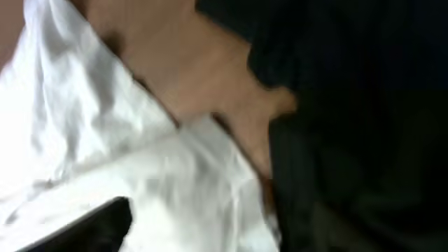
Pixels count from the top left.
Compared with the jaws, the shirt at (77, 140) is off to the left.
Measured from the camera, the shirt at (77, 140) is 25 cm away.
